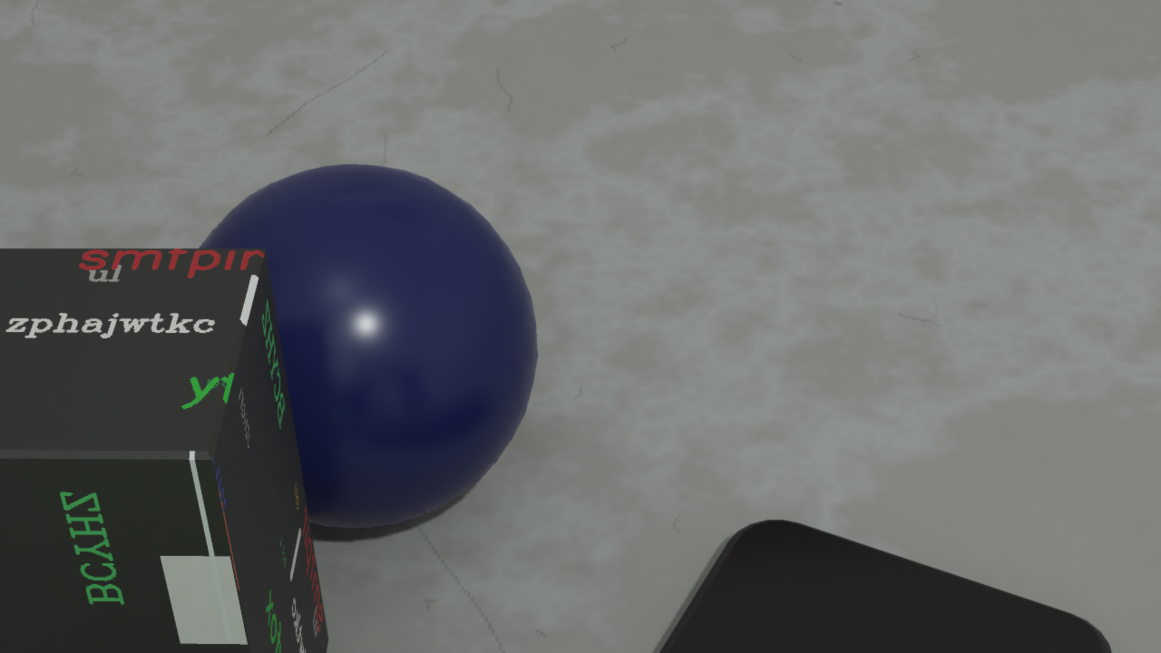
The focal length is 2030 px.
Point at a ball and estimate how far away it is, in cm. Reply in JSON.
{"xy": [390, 336], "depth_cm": 34.0}
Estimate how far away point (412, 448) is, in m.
0.35
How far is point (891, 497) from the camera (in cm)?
38.5
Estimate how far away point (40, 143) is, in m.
0.48
